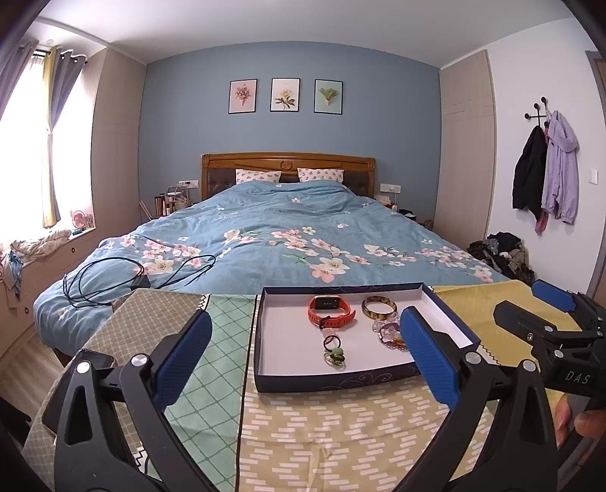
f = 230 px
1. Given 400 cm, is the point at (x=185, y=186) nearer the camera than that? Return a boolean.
true
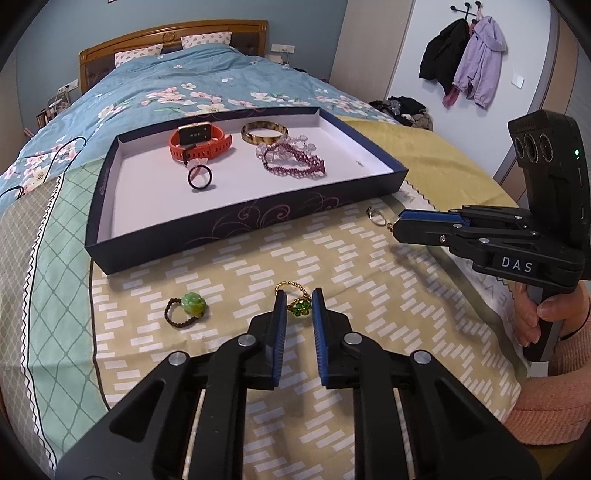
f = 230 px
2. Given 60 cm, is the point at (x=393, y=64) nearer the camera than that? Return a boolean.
false
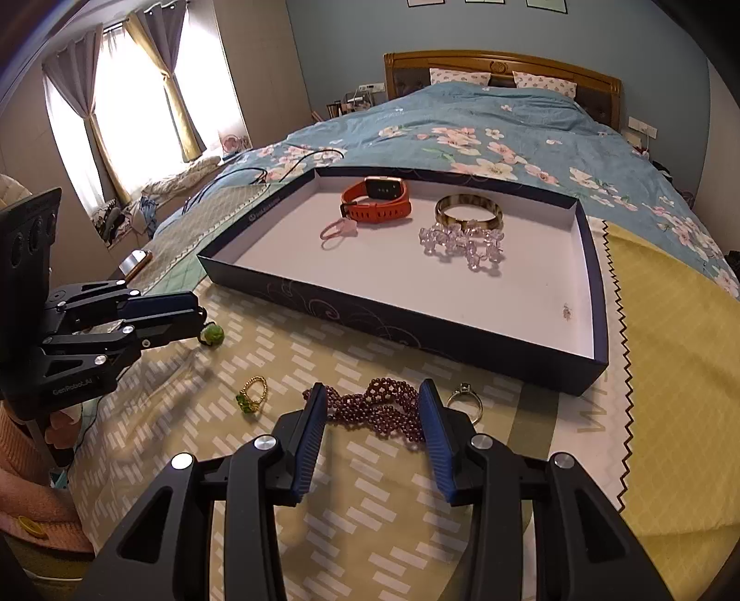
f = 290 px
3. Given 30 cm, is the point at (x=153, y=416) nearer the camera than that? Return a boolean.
true
